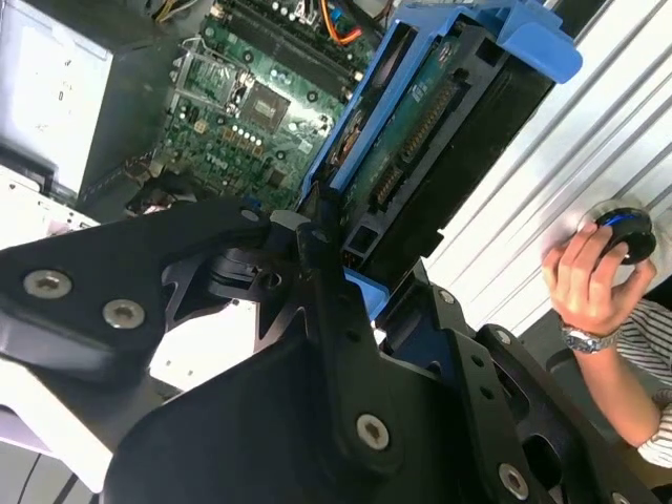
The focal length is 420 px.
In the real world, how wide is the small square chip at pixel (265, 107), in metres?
Around 0.042 m, I'd say.
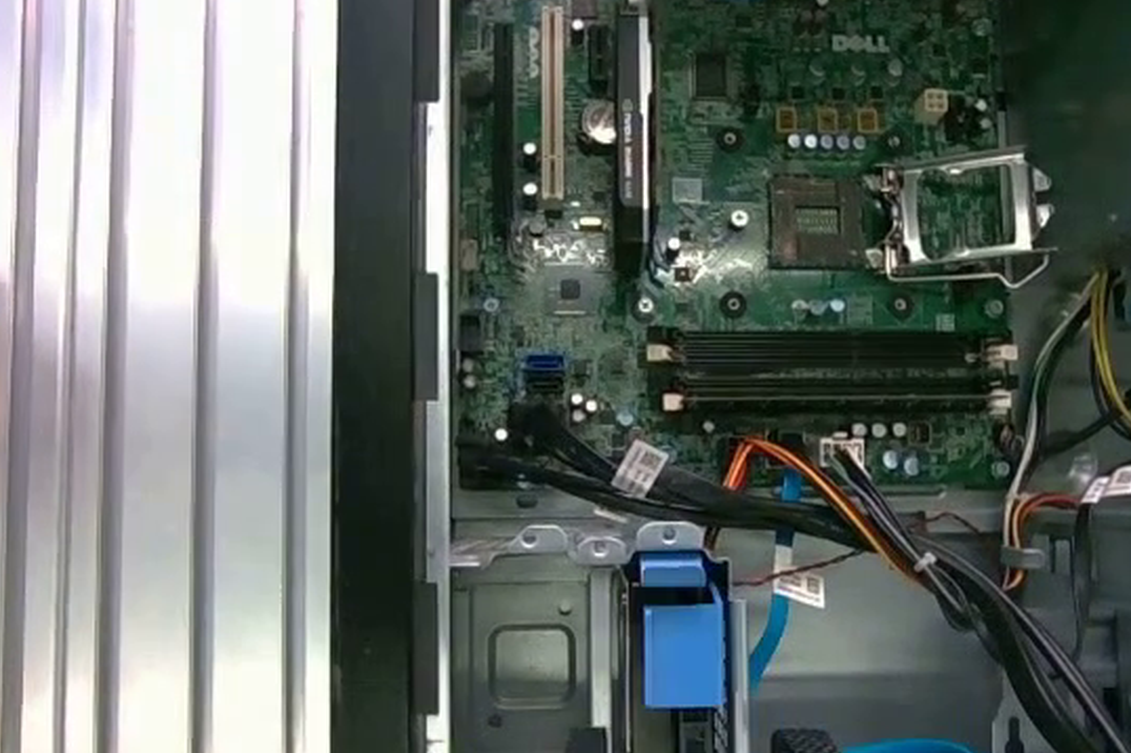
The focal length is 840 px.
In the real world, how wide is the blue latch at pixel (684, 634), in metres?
Around 0.021 m, I'd say.
